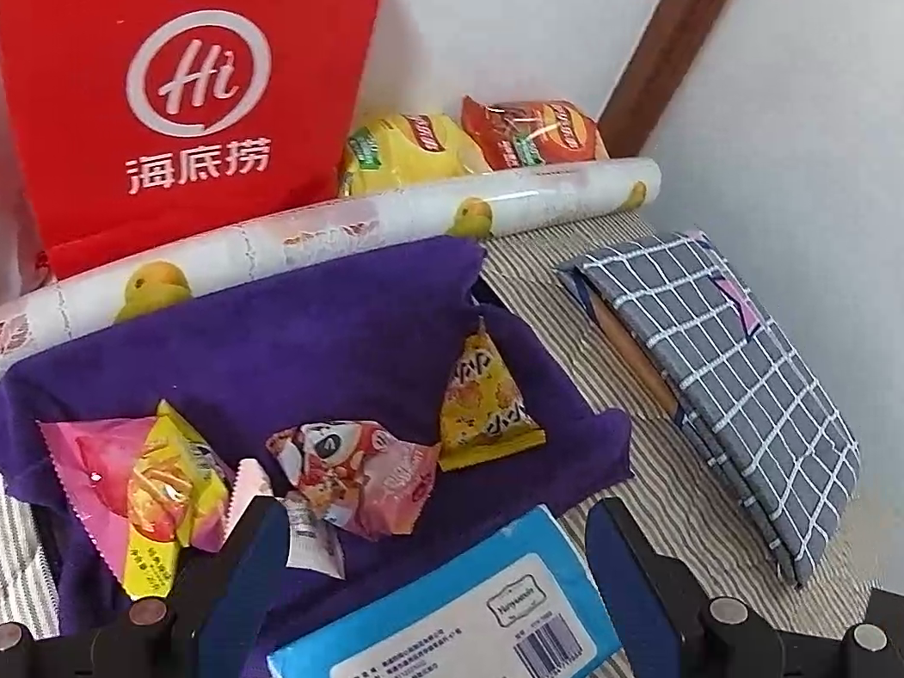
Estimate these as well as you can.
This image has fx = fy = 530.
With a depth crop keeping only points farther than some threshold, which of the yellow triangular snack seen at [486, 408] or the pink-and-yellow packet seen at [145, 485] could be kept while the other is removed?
the yellow triangular snack
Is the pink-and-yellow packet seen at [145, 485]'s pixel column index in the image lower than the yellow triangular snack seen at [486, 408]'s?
yes
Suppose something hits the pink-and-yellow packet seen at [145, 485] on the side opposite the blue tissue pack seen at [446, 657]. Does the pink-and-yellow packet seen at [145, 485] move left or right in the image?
right
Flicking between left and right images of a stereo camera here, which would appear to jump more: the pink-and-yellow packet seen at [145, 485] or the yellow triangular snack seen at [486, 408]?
the pink-and-yellow packet
